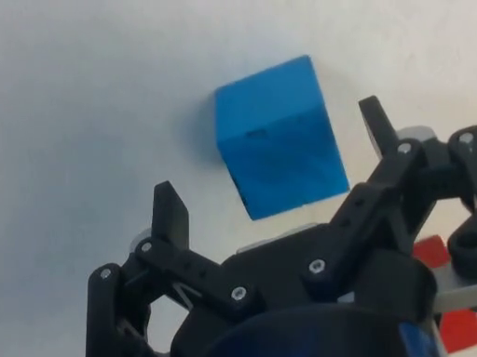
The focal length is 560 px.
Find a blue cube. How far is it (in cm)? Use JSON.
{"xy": [275, 137], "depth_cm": 24.3}
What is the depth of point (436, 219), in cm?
33.7
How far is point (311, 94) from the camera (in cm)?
24.2
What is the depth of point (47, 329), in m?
0.413
